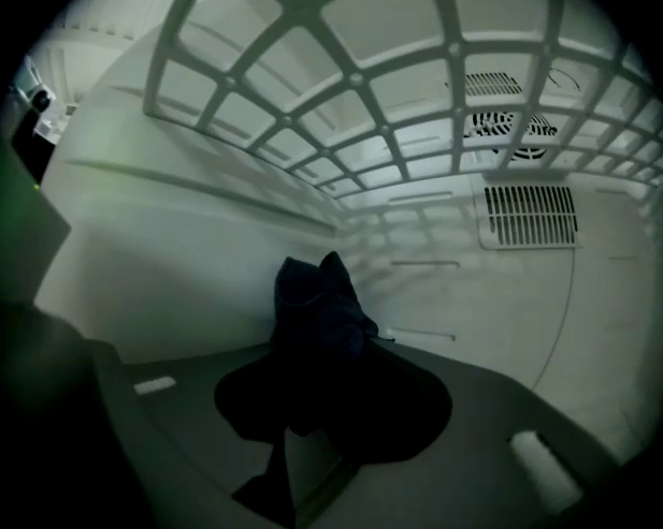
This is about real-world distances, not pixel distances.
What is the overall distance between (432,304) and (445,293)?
1.4 centimetres

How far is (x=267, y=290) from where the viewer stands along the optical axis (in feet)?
0.29

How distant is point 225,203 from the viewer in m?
0.07

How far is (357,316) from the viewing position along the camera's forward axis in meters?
0.10

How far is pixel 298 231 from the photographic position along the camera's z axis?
0.367 ft

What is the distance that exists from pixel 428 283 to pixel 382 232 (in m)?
0.06

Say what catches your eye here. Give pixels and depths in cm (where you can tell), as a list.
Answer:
- bunched dark cloth (317, 314): 9.3 cm
- vent grille (529, 216)

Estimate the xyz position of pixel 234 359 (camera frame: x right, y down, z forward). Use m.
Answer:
(-0.043, 0.043, 0.061)

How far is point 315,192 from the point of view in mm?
125

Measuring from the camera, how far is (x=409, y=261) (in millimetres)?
131

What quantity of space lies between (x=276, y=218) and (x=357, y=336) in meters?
0.09

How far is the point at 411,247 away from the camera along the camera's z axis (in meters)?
0.13

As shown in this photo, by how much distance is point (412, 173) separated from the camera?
0.10 m

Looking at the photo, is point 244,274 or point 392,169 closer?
point 244,274

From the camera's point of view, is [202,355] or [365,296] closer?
[202,355]

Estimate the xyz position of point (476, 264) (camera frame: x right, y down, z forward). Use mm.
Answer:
(112, 1, 100)

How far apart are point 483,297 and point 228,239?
0.571ft
